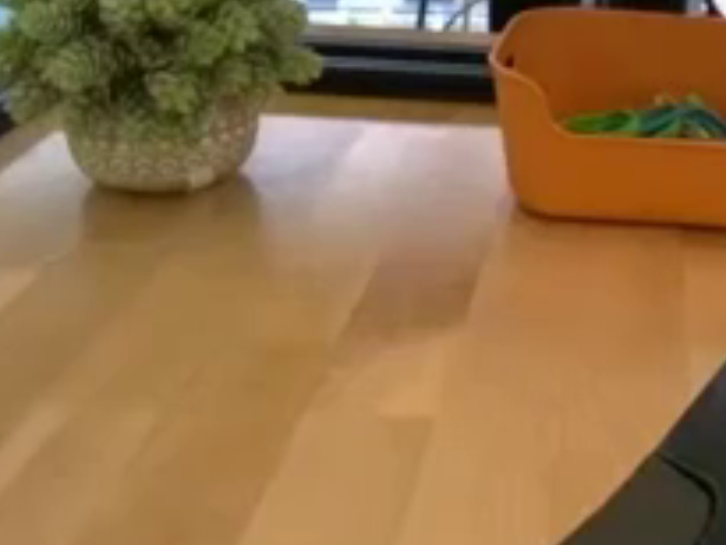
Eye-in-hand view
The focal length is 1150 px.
the surface at (724, 422) or the surface at (51, 253) nearer to camera -> surface at (724, 422)
Camera-to-surface at (444, 245) range? Answer in centimeters. Digits only. -> 56.0
Q: distance between the surface at (391, 323) and the surface at (600, 164)? Answer in centimeters. Digits only. -> 13.7
How do the surface at (189, 238) and the surface at (430, 490) compare, which is closer to the camera? -> surface at (430, 490)
